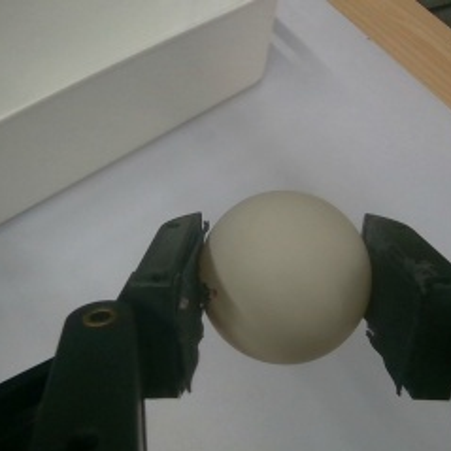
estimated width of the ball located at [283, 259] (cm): 3.6
